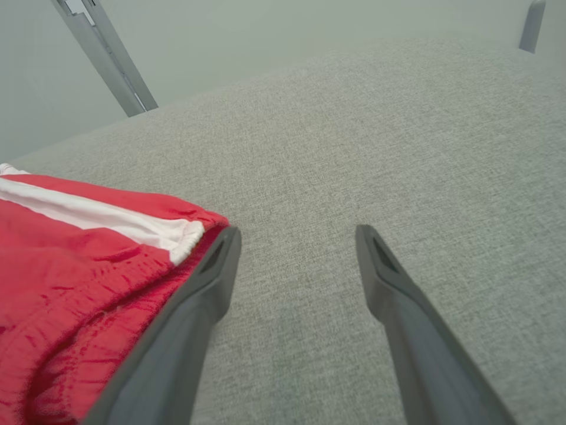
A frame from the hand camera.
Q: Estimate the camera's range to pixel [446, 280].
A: 0.126 m
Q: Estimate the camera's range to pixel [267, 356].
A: 0.123 m
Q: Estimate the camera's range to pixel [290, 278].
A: 0.144 m
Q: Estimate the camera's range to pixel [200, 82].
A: 0.660 m
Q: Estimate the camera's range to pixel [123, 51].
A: 0.589 m
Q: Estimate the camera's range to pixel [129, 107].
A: 0.663 m
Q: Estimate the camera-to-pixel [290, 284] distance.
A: 0.142 m
